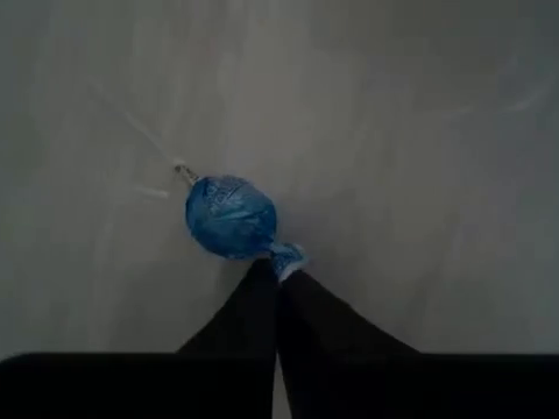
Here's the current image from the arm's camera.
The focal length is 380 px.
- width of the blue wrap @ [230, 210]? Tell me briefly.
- To grasp the blue wrap @ [230, 210], the gripper must open about 2.5 cm.
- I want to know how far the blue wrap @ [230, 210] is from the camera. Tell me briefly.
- The camera sees the blue wrap @ [230, 210] at a depth of 10.2 cm.
